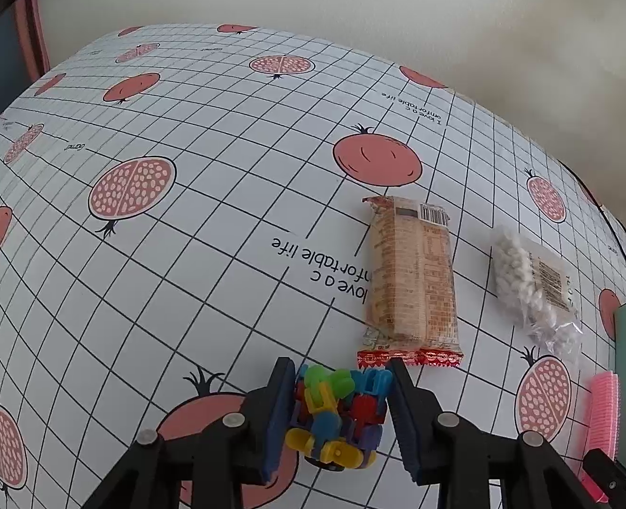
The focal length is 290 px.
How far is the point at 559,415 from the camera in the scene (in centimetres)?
12.6

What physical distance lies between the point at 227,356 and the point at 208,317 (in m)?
0.022

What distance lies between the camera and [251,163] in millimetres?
195

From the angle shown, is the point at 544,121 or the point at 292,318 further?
the point at 544,121

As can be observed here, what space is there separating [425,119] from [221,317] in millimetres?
260

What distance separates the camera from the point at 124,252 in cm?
15.2

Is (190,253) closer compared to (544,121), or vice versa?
(190,253)

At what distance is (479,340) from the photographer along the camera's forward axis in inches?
5.88

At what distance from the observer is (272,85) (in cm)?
25.3

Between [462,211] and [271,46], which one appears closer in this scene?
[462,211]

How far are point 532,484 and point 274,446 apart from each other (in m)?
0.070

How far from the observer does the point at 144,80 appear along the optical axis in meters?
0.255

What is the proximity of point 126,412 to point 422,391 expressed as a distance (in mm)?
139

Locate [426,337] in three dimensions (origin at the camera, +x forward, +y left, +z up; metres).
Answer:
(0.124, -0.053, -0.038)

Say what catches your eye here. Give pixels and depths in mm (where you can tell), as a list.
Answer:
- clip (604, 411)
- cracker packet (410, 274): 137 mm

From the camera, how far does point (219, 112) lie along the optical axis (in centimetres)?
22.3

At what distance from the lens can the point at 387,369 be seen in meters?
0.107

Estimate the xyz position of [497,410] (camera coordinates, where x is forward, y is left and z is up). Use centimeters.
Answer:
(12.8, -10.8, -8.9)
